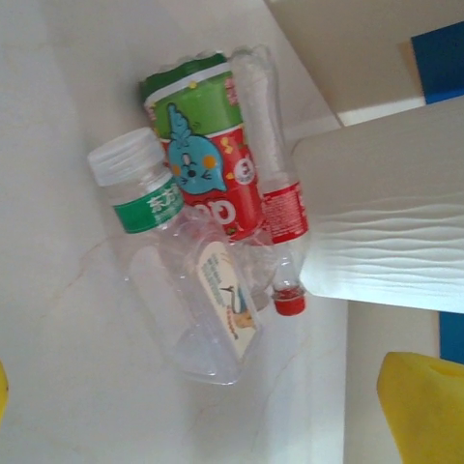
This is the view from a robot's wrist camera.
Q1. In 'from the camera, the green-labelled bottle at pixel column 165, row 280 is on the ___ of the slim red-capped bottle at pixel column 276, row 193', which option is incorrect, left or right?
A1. right

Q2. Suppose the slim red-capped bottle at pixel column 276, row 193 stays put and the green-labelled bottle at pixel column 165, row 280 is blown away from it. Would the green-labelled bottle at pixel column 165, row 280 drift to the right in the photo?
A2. no

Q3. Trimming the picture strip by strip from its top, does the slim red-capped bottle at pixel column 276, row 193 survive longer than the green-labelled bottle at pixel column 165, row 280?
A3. no

